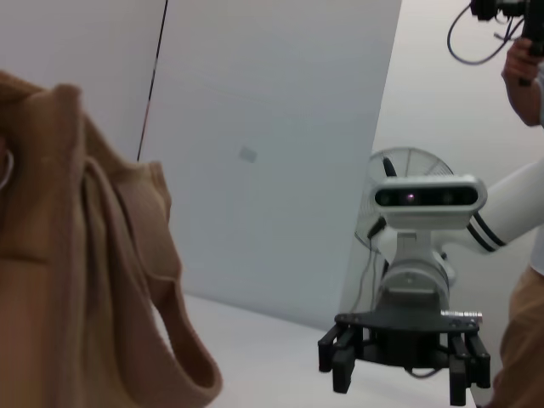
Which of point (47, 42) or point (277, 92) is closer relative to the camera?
point (47, 42)

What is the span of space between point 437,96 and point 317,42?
1.73 meters

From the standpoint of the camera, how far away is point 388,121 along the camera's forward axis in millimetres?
2444

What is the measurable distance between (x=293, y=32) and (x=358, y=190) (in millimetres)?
283

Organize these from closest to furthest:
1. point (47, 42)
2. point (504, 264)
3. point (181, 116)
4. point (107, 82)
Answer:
point (47, 42)
point (107, 82)
point (181, 116)
point (504, 264)

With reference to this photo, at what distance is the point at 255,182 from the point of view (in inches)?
33.99

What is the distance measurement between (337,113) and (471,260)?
1.82 m

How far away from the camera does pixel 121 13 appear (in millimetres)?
793

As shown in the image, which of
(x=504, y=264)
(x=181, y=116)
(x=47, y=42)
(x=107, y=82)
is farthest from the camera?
(x=504, y=264)

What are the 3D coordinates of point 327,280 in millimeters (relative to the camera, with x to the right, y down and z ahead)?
(99, 121, 838)

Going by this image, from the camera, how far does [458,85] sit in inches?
94.27

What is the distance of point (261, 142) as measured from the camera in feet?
2.84

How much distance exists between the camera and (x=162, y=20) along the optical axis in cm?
91.8

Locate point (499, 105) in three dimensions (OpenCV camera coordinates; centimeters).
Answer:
(105.3, -45.6, 236.6)

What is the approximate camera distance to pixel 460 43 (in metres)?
2.40

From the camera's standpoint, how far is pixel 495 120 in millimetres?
2367

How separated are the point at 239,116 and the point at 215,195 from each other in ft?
0.45

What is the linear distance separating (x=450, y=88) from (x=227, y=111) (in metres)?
1.81

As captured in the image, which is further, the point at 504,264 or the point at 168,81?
the point at 504,264

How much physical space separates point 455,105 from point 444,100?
5.1 cm

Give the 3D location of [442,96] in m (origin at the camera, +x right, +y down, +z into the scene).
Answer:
(0.810, -0.507, 2.404)

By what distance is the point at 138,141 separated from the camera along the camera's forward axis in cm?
90.2

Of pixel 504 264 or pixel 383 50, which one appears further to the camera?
pixel 504 264
